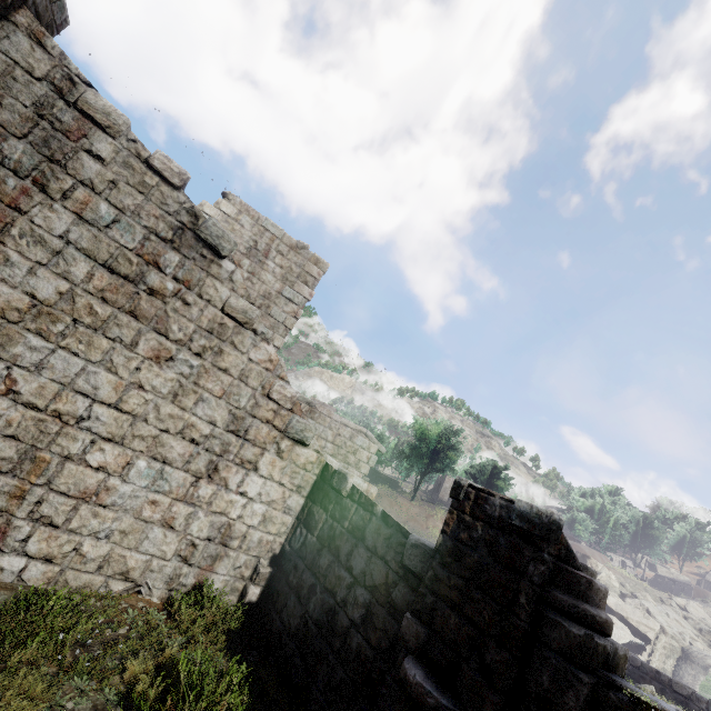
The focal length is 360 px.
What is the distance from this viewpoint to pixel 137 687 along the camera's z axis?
415 cm

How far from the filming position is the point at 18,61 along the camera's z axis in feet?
17.5

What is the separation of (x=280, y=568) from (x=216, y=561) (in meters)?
1.27

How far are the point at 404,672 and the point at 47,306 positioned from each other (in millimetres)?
6859

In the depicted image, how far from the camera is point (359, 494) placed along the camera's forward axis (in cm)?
668

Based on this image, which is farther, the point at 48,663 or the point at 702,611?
the point at 702,611

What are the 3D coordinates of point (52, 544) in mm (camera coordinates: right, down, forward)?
(-4650, 2910, 5461)

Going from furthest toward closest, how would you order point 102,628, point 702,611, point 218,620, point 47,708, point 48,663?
point 702,611 > point 218,620 > point 102,628 > point 48,663 > point 47,708

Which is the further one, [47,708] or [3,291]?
[3,291]

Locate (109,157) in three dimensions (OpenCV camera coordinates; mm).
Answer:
(-4107, -3310, 5934)

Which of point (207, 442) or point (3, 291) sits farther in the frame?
point (207, 442)

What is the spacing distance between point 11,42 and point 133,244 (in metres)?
3.18

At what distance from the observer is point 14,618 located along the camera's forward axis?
4.50 m

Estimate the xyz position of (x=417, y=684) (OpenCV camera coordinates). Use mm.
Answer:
(608, 3248, 3506)

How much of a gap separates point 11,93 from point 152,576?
7958 millimetres

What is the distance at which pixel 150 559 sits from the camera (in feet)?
20.3

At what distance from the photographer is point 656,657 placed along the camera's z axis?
36219 mm

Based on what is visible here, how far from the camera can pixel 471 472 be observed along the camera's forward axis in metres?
51.8

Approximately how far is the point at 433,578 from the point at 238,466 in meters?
4.28

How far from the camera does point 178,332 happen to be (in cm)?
645

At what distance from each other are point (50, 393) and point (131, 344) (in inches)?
51.3

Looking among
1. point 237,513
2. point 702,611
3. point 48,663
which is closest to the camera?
point 48,663

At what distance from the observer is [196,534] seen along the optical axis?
661 centimetres
